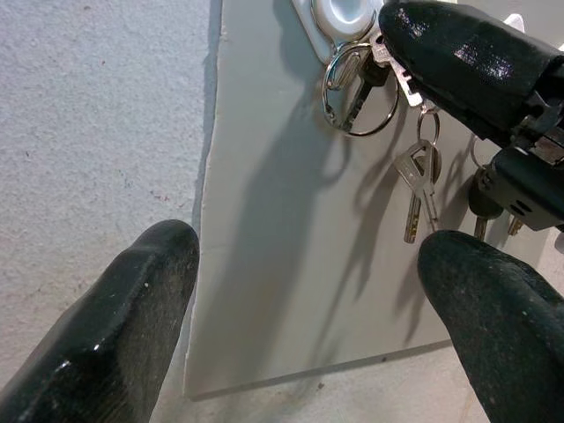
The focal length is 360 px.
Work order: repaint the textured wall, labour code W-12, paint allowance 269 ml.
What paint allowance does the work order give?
The work order gives a paint allowance of 269 ml.
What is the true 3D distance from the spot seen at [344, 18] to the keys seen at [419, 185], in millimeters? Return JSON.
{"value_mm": 94}
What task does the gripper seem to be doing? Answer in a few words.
Handling keys at a panel
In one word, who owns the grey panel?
Unknown
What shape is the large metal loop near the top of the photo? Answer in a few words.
A round ring
